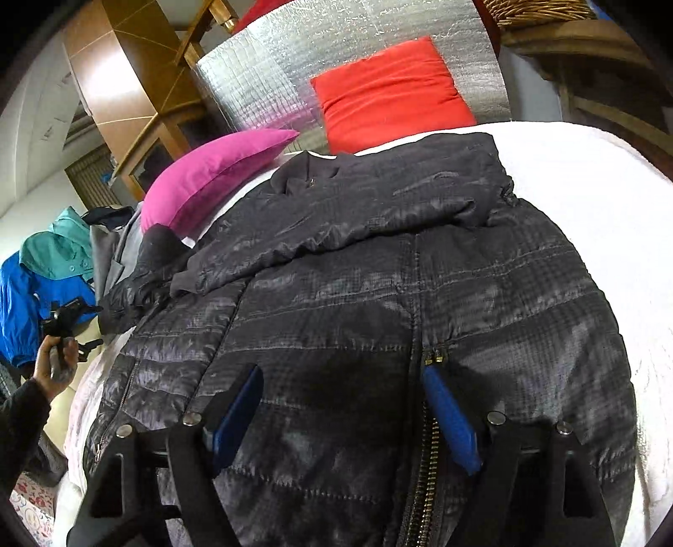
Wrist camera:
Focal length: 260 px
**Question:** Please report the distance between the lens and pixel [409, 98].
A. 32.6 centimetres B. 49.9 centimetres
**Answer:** B

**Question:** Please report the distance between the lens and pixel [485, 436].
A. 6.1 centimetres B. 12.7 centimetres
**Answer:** A

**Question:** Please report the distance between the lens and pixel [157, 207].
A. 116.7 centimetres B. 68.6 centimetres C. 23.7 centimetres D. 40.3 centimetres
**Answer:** D

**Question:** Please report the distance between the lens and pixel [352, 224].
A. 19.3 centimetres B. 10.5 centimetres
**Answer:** A

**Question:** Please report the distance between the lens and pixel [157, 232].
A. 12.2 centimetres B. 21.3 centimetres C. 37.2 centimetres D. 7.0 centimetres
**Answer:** C

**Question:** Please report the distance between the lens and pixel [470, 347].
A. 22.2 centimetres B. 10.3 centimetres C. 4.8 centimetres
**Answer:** B

